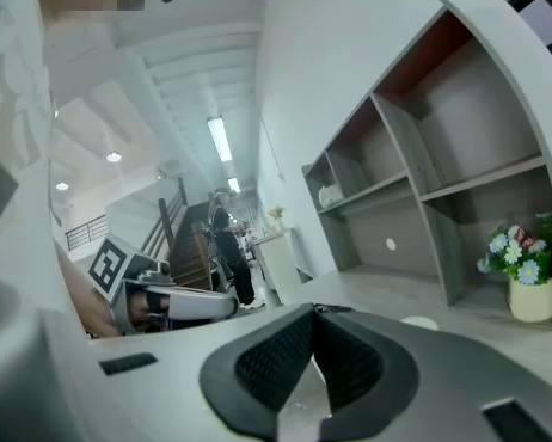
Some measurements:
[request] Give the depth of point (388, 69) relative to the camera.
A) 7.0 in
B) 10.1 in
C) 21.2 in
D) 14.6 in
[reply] B
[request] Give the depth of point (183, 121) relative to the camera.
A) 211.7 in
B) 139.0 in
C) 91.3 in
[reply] C
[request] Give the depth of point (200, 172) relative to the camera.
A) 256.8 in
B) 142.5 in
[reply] B
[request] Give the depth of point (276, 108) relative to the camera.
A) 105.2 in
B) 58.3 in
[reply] B
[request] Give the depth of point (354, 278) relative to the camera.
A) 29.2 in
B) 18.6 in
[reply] A
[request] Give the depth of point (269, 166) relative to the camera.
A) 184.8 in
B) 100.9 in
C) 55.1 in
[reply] B
